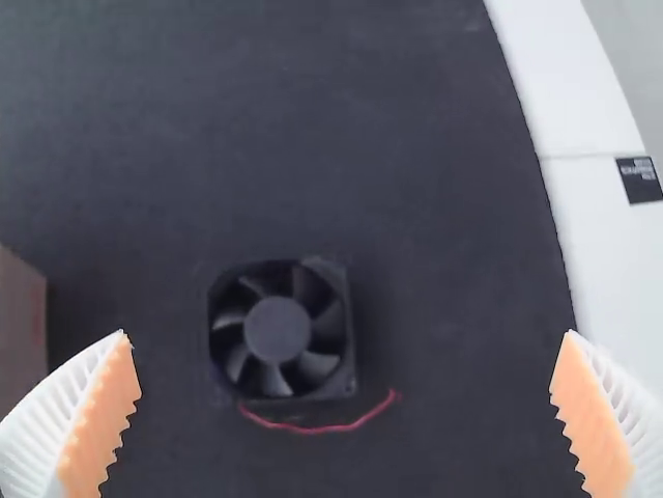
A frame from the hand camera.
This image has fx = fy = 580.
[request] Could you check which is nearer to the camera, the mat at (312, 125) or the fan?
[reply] The fan
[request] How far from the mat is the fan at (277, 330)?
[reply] Roughly 17.3 centimeters
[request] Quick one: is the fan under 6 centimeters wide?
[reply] No
